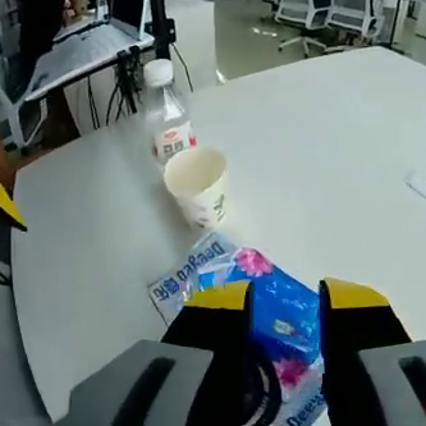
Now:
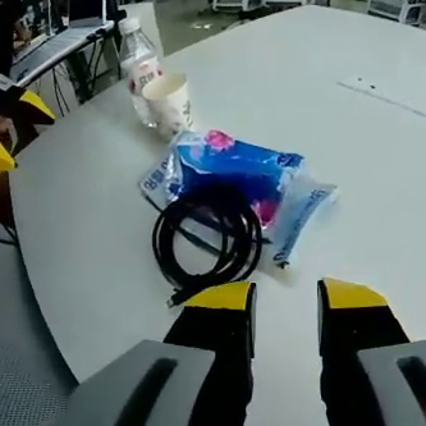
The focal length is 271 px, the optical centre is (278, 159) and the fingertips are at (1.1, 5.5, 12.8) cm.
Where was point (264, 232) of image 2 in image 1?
[283, 392]
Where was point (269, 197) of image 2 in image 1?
[298, 358]
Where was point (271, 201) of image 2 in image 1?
[299, 363]
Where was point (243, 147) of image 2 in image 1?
[281, 279]
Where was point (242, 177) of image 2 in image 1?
[272, 340]
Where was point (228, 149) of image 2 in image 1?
[262, 276]
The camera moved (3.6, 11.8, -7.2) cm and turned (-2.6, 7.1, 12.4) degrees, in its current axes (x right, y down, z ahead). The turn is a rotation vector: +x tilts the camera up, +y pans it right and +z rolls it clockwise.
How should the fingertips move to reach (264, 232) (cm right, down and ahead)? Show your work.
In image 1: (283, 392)
Lens distortion: too large to triangulate
Depth ≈ 24.4 cm
Right of the camera ≈ -1.3 cm
Down from the camera ≈ 6.8 cm
Offset = (right, down, depth) - fingertips = (-1.3, 6.8, 24.4) - (1.1, 5.5, 12.8) = (-2.4, 1.3, 11.6) cm
Between the fingers? no
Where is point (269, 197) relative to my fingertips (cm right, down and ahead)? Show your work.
In image 1: (298, 358)
Lens distortion: too large to triangulate
Depth ≈ 25.3 cm
Right of the camera = (x - centre x) · depth / focal length = (269 - 278) · 25.3 / 271 = -0.8 cm
Down from the camera = (y - centre y) · depth / focal length = (197 - 159) · 25.3 / 271 = 3.5 cm
Offset = (right, down, depth) - fingertips = (-0.8, 3.5, 25.3) - (1.1, 5.5, 12.8) = (-1.9, -2.0, 12.5) cm
Between the fingers? no
